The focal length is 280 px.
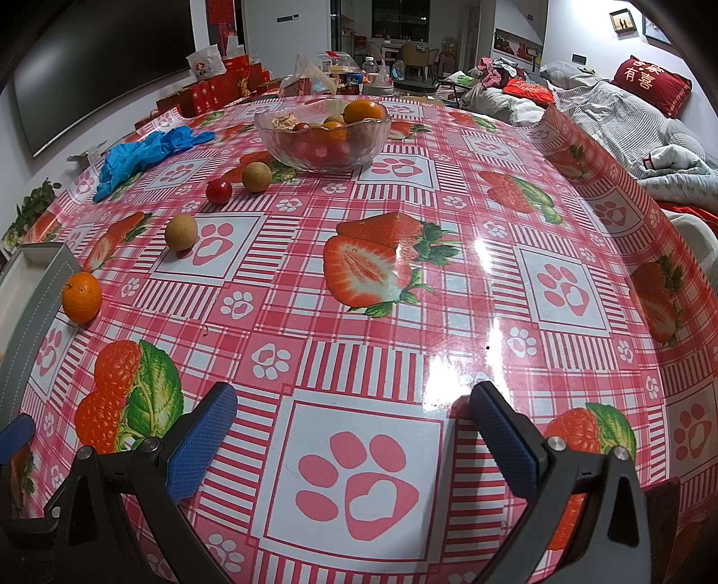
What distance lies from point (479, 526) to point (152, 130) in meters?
0.72

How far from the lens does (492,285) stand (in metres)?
0.15

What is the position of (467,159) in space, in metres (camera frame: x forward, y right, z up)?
(0.254, 0.128, 0.163)

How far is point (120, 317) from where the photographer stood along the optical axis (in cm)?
13.6

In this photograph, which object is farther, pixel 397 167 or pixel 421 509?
pixel 397 167

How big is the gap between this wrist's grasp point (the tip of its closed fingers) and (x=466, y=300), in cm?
7.4

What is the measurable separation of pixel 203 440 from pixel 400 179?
226 millimetres

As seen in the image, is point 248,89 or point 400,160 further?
point 248,89

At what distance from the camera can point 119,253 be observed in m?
0.17

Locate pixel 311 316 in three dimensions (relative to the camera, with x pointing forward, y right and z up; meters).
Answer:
(0.137, -0.020, -0.005)

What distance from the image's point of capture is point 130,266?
165mm

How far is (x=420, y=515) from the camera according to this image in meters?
0.08

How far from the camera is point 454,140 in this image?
28.9cm

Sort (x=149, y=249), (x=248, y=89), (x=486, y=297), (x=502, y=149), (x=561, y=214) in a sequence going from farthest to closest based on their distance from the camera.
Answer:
1. (x=248, y=89)
2. (x=502, y=149)
3. (x=561, y=214)
4. (x=149, y=249)
5. (x=486, y=297)

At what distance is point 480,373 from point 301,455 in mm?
88

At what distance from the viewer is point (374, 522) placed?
0.08 meters

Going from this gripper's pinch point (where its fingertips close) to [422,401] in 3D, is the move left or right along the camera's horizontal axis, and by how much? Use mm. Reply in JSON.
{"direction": "right", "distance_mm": 29}

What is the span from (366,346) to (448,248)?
0.09 metres

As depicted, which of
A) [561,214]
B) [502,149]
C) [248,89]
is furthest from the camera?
[248,89]

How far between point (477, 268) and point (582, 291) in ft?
0.29

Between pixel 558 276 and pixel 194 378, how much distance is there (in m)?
0.23

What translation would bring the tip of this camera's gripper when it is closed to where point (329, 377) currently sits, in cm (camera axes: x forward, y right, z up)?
(-1.1, -1.1, 0.6)

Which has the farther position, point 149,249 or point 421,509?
point 149,249

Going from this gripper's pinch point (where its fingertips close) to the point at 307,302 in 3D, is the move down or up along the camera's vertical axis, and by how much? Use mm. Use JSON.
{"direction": "up", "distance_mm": 39}

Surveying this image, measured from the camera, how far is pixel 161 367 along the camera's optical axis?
0.12 m

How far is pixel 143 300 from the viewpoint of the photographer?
0.473 feet

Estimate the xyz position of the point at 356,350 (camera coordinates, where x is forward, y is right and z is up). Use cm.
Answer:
(12.5, 0.2, -2.0)
